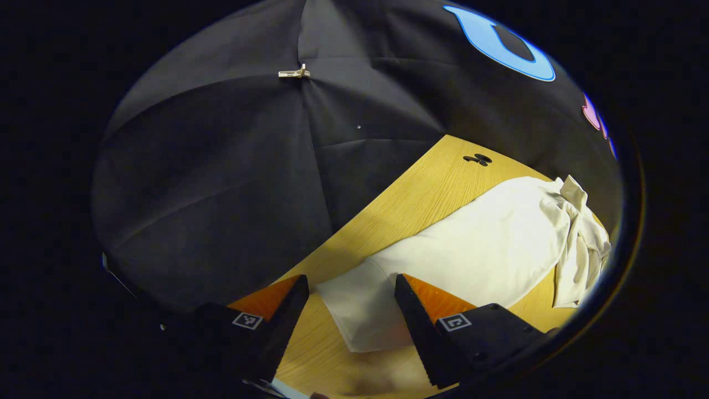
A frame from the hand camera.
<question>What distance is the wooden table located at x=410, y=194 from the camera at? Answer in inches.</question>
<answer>10 in</answer>
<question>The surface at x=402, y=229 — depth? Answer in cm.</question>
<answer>21 cm</answer>
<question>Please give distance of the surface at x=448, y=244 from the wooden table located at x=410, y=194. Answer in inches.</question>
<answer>4 in</answer>
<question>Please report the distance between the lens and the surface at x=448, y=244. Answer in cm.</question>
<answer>18 cm</answer>
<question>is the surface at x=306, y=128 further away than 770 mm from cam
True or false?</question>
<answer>false</answer>
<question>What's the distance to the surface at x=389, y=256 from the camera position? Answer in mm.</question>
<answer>170 mm</answer>
